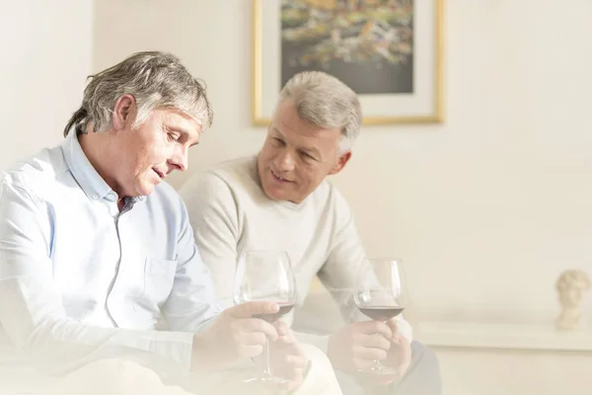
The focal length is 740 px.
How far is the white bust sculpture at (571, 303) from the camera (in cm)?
241.8
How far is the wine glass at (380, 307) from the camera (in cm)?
128.6
